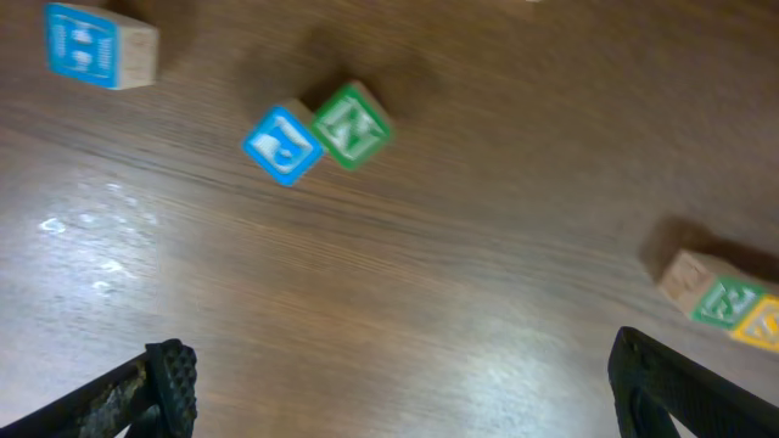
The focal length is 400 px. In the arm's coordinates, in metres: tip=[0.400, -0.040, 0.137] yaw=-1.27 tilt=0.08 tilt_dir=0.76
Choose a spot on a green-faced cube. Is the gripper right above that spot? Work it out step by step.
Green-faced cube: pixel (353, 125)
Where the gripper would land: (397, 183)
Gap right in the picture ≈ -0.021 m
Gap up in the picture ≈ 0.037 m
Picture right, in the arm's axes = (cos(yaw), sin(yaw)) = (cos(-1.27), sin(-1.27)) = (0.296, -0.955)
Picture up, in the arm's axes = (-sin(yaw), cos(yaw)) = (0.955, 0.296)
Move = gap right * picture right + gap up * picture up = -0.021 * (0.296, -0.955) + 0.037 * (0.955, 0.296) = (0.029, 0.031) m
New position = tip + move = (0.400, -0.040) + (0.029, 0.031) = (0.429, -0.009) m
Distance to move = sqrt(0.029^2 + 0.031^2) = 0.042 m
Lined up (within 0.02 m)? 0.042 >= 0.02, so no
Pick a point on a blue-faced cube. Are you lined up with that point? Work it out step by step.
Blue-faced cube: pixel (101, 43)
Where the gripper would land: (397, 183)
Gap right in the picture ≈ -0.133 m
Gap up in the picture ≈ 0.073 m
Picture right, in the arm's axes = (cos(yaw), sin(yaw)) = (cos(-1.27), sin(-1.27)) = (0.296, -0.955)
Picture up, in the arm's axes = (-sin(yaw), cos(yaw)) = (0.955, 0.296)
Move = gap right * picture right + gap up * picture up = -0.133 * (0.296, -0.955) + 0.073 * (0.955, 0.296) = (0.030, 0.149) m
New position = tip + move = (0.400, -0.040) + (0.030, 0.149) = (0.430, 0.109) m
Distance to move = sqrt(0.030^2 + 0.149^2) = 0.152 m
Lined up (within 0.02 m)? 0.152 >= 0.02, so no
